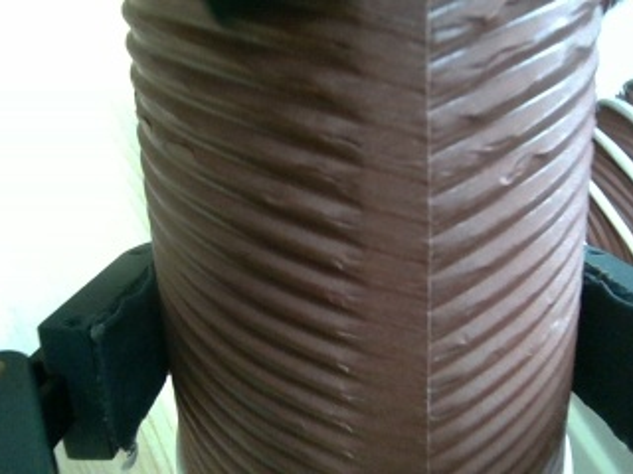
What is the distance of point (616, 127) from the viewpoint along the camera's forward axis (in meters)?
0.184

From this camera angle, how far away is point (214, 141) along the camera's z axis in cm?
5.0

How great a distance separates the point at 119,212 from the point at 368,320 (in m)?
0.160

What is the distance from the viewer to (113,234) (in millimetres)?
171

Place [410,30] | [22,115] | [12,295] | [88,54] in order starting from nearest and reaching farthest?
[410,30]
[12,295]
[22,115]
[88,54]

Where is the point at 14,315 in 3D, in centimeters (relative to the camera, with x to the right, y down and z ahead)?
(-8.8, 2.3, 12.5)

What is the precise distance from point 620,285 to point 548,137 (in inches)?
1.49

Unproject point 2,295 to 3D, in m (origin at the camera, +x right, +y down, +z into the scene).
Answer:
(-0.091, 0.017, 0.125)

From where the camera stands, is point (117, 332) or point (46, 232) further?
point (46, 232)

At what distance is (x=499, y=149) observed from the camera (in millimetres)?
47

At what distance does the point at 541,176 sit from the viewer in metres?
0.051

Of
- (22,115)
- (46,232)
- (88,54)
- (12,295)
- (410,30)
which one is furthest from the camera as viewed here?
(88,54)

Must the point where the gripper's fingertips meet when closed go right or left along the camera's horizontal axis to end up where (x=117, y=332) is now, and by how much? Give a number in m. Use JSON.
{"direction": "left", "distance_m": 0.040}

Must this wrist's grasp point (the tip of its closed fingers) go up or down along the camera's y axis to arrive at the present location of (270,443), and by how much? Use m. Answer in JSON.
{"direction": "down", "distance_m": 0.019}

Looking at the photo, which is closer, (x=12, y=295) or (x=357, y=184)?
(x=357, y=184)

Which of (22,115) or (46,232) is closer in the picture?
(46,232)

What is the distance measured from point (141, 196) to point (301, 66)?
0.173 m

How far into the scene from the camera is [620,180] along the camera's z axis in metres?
0.178

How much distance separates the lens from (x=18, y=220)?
5.61 inches

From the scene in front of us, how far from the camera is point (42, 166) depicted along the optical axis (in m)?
0.163

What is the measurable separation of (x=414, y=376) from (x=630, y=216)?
6.91 inches

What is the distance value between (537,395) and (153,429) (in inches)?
4.74

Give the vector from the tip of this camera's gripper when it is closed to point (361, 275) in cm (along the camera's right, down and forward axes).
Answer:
(-0.6, -0.4, -6.5)

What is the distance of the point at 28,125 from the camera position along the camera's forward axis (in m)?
0.169

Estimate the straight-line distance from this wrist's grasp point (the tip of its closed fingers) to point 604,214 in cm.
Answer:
13.2

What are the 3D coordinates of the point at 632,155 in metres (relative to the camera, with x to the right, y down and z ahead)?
(0.132, -0.034, 0.177)
